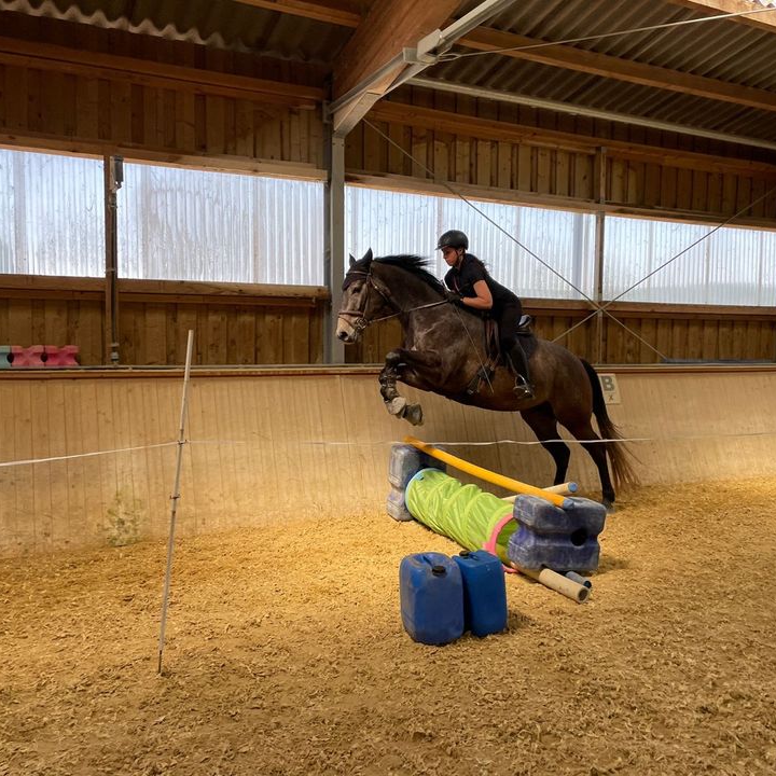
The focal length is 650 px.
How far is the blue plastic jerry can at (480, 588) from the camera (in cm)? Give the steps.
Edges: (476, 551), (492, 635)
True size ≈ 37.9 cm
Size in pixels = √((492 − 476)² + (635 − 551)²) = 86 px
Depth = focal length × true size ÷ size in pixels = 650 × 37.9 ÷ 86 = 286.5 cm
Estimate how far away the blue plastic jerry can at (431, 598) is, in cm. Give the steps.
Edges: (431, 552), (431, 645)
True size ≈ 39.7 cm
Size in pixels = 645 − 552 = 93 px
Depth = focal length × true size ÷ size in pixels = 650 × 39.7 ÷ 93 = 277.5 cm
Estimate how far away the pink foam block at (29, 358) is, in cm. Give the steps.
Edges: (10, 356), (43, 356)
True size ≈ 31.6 cm
Size in pixels = 43 − 10 = 33 px
Depth = focal length × true size ÷ size in pixels = 650 × 31.6 ÷ 33 = 622.4 cm
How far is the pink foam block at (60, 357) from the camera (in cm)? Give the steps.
Edges: (45, 356), (79, 356)
True size ≈ 34.7 cm
Size in pixels = 79 − 45 = 34 px
Depth = focal length × true size ÷ size in pixels = 650 × 34.7 ÷ 34 = 663.4 cm
